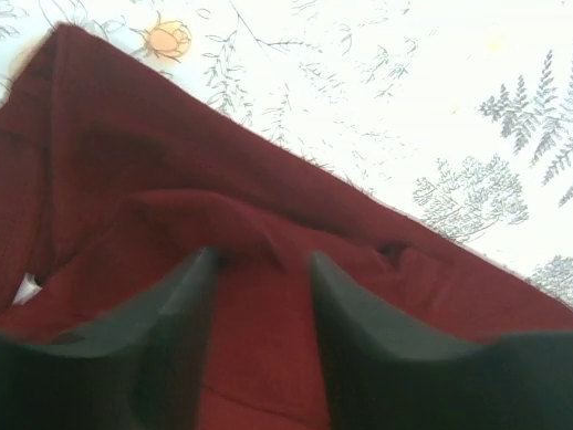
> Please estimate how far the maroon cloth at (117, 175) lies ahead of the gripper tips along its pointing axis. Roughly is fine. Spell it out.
Sixty millimetres.
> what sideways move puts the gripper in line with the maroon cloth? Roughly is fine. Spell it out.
Left: sixty-seven millimetres.
